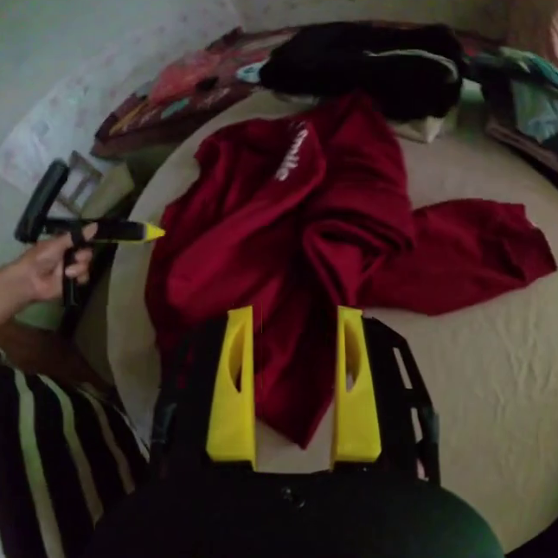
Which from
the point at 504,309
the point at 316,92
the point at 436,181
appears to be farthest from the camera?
the point at 316,92

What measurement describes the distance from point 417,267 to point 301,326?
5.39 inches

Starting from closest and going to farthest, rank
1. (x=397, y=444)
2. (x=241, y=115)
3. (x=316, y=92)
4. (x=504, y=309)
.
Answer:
1. (x=397, y=444)
2. (x=504, y=309)
3. (x=316, y=92)
4. (x=241, y=115)

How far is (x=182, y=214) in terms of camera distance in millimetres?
370

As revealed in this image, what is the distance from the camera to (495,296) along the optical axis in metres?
0.194

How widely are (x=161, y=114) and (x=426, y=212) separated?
1248 millimetres

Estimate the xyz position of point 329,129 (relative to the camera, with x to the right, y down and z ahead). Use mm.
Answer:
(74, -235, 343)

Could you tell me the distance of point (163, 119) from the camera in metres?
0.922

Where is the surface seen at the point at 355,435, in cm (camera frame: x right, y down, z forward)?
(2.2, 4.4, 5.9)

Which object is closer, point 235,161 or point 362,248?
point 362,248

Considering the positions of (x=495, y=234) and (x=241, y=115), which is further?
(x=241, y=115)

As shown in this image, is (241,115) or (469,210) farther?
(241,115)

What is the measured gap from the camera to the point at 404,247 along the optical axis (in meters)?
0.229

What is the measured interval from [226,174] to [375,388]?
39.2 centimetres

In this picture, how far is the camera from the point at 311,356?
0.747 ft

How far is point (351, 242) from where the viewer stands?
0.748 ft

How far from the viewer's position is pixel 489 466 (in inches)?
5.09

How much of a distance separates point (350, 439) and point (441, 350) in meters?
0.198

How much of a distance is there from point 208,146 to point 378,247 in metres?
0.377

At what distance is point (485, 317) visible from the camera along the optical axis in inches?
7.61

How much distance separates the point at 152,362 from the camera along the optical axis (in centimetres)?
29.9

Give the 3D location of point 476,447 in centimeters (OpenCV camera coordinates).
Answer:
(18.4, 15.0, 14.4)

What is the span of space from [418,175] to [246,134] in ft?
0.922
